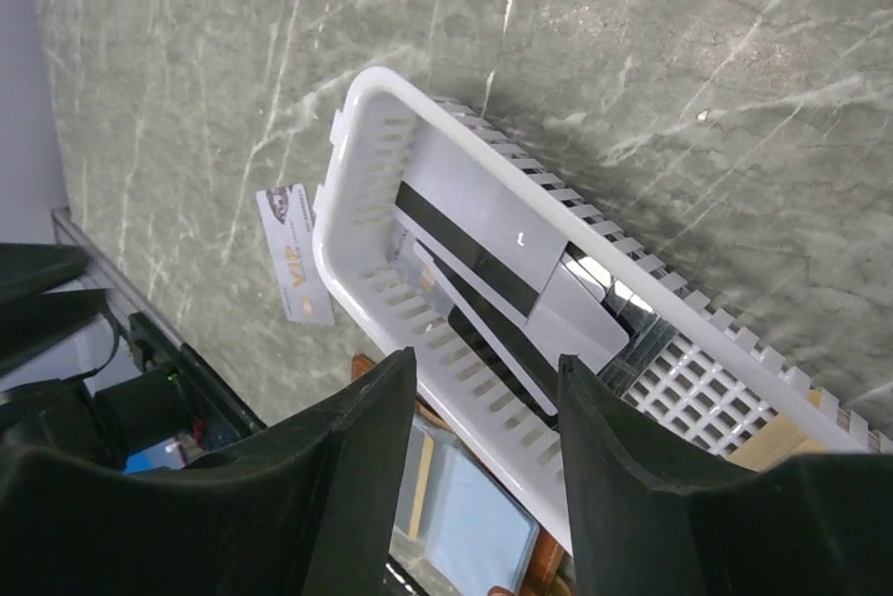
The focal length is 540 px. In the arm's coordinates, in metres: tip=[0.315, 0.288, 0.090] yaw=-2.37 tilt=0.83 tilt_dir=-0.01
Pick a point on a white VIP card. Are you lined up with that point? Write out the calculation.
White VIP card: pixel (280, 201)
Spot straight below the gripper: (595, 304)
Error right in the image: about -0.221 m
Error up in the image: about 0.015 m
Image right, in the arm's axes = (cos(yaw), sin(yaw)) = (cos(-2.37), sin(-2.37)) = (-0.717, -0.697)
Image up, in the arm's axes = (-sin(yaw), cos(yaw)) = (0.697, -0.717)
Move = error right * image right + error up * image up = -0.221 * (-0.717, -0.697) + 0.015 * (0.697, -0.717) = (0.169, 0.143) m
Goal = tip + move = (0.315, 0.288) + (0.169, 0.143) = (0.484, 0.431) m
Length of the move = sqrt(0.169^2 + 0.143^2) = 0.221 m
Lined up (within 0.02 m)? 0.221 >= 0.02, so no
